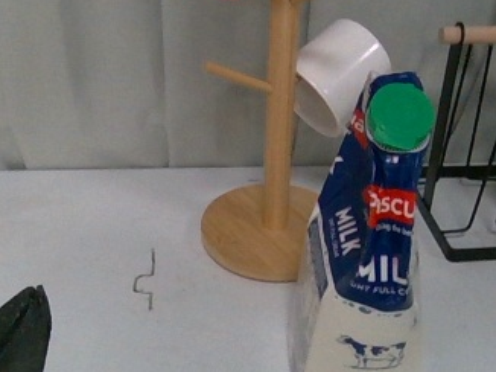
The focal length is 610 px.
**How far ahead of the fingertips is the milk at pixel (368, 278), measured along the gripper's pointing direction, in cm? Round it.**
approx. 15 cm

**how much do we shift the wrist sideways to center the fingers on the milk at pixel (368, 278)
Answer in cm. Round it.**
6 cm to the right

